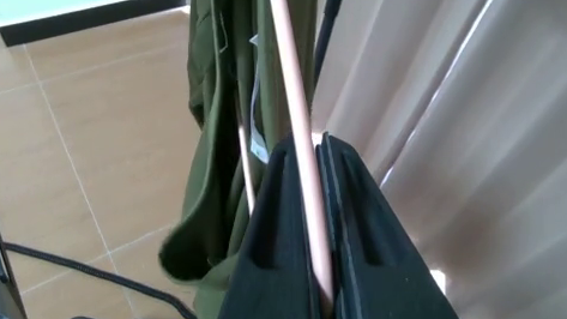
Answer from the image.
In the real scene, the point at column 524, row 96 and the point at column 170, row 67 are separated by 1.29 m, point to point.
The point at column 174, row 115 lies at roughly 1.44 m from the camera.
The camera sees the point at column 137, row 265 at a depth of 1.13 m.
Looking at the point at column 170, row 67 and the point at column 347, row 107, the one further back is the point at column 170, row 67.
